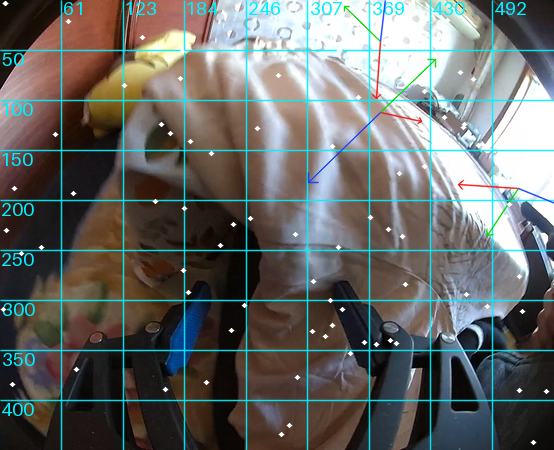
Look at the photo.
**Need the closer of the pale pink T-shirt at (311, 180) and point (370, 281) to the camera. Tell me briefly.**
The pale pink T-shirt at (311, 180).

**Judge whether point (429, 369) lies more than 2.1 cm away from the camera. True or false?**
True.

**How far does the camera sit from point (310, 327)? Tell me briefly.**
Depth: 10.7 cm.

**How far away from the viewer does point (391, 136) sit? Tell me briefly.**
11.4 cm, roughly.

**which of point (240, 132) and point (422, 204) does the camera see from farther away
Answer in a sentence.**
The farther one is point (422, 204).

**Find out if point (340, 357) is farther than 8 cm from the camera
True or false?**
True.

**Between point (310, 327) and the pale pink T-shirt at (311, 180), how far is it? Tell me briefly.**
~7.7 cm

